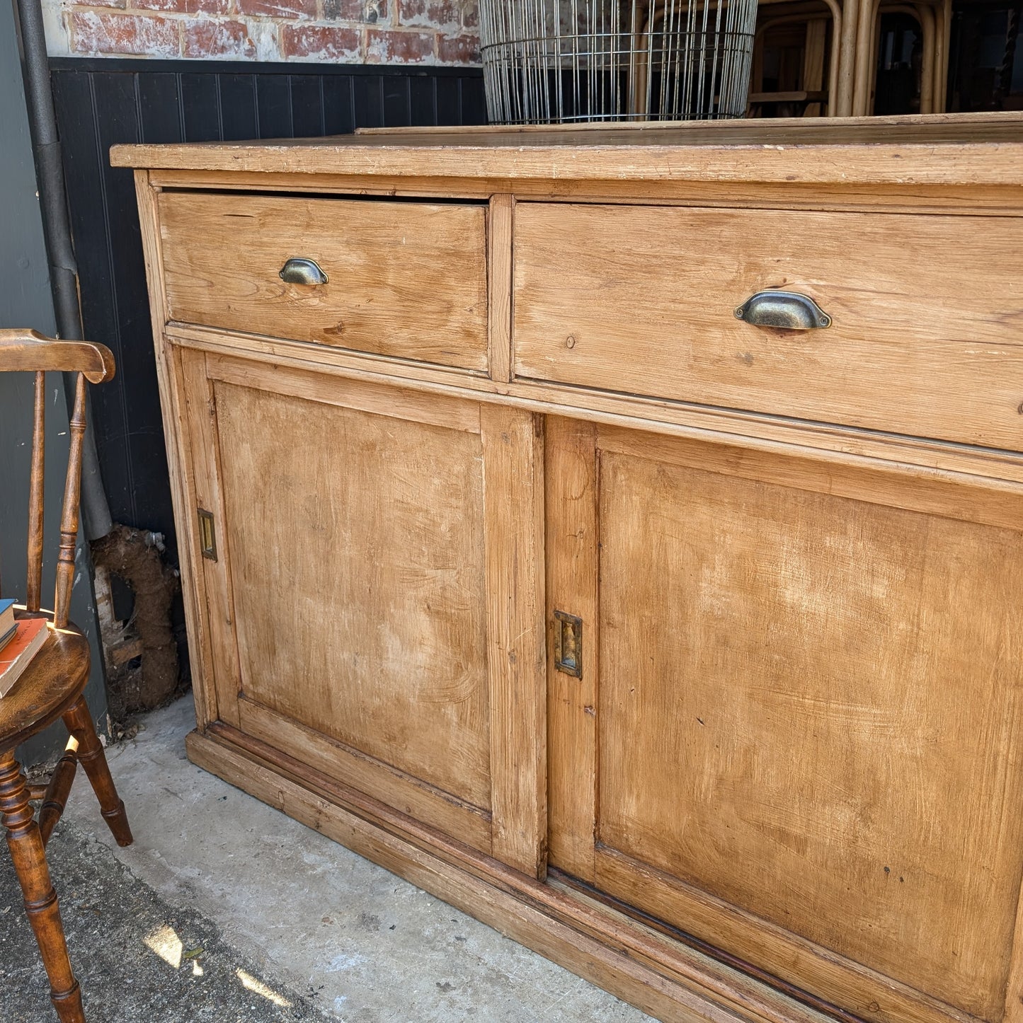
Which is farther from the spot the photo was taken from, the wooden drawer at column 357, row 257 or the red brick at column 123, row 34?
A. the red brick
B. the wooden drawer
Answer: A. the red brick
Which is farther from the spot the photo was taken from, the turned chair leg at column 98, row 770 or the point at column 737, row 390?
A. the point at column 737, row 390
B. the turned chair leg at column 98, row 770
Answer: B. the turned chair leg at column 98, row 770
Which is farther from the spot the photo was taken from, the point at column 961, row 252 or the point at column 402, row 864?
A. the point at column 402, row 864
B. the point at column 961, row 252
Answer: A. the point at column 402, row 864
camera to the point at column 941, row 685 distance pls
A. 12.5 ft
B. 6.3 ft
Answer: B. 6.3 ft
